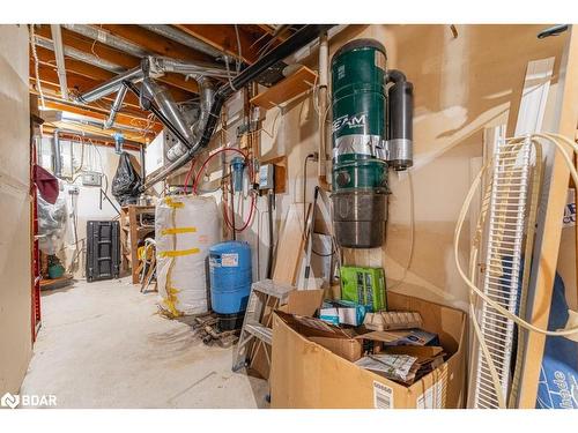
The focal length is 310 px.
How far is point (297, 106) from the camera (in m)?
2.39
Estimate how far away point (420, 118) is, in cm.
168.9
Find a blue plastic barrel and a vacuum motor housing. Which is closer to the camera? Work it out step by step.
Blue plastic barrel: at (230, 276), depth ≈ 255.9 cm
Vacuum motor housing: at (365, 141), depth ≈ 158.4 cm
Comparison: 158.4 < 255.9
Closer to the camera: vacuum motor housing
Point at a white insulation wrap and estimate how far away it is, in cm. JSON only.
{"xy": [184, 252], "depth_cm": 291.5}
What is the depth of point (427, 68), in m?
1.67
